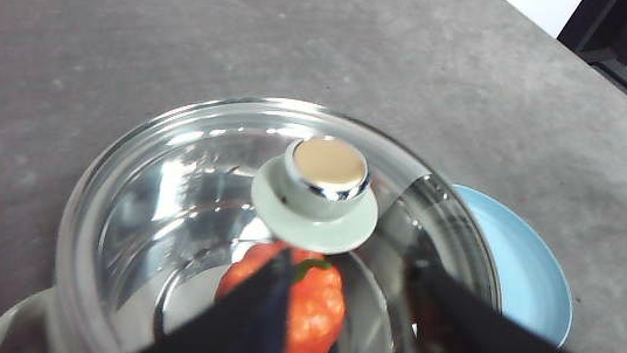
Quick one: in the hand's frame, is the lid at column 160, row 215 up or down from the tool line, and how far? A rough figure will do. down 3 inches
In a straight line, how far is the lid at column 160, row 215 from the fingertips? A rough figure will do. 10 inches
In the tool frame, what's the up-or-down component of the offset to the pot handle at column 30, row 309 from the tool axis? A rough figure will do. down 3 inches
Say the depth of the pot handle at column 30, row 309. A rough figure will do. 10 inches
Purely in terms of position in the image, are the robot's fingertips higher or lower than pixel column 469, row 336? higher
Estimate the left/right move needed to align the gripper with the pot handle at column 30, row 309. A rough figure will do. left 6 inches
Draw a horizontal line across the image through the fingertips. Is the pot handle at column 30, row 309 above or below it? below
